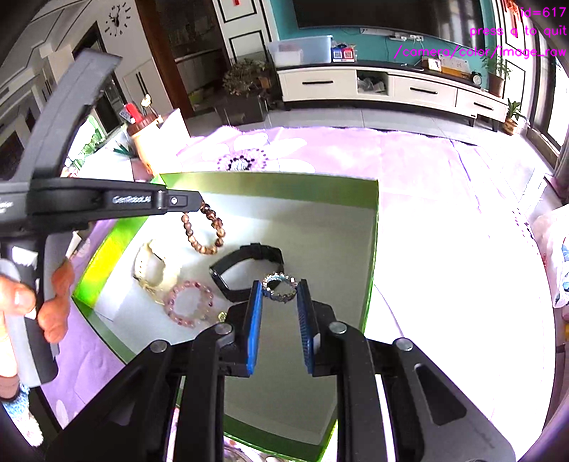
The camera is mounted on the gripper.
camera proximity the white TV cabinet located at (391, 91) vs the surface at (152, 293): surface at (152, 293)
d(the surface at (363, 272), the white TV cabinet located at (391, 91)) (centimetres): 168.4
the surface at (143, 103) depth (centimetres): 31.7
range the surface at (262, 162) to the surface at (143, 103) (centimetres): 28.7
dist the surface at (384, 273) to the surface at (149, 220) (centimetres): 29.2
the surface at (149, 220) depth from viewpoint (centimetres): 25.9
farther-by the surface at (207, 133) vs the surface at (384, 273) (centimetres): 151.1
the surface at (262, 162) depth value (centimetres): 35.4
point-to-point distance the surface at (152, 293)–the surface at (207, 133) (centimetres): 182.9
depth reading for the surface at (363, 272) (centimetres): 19.4
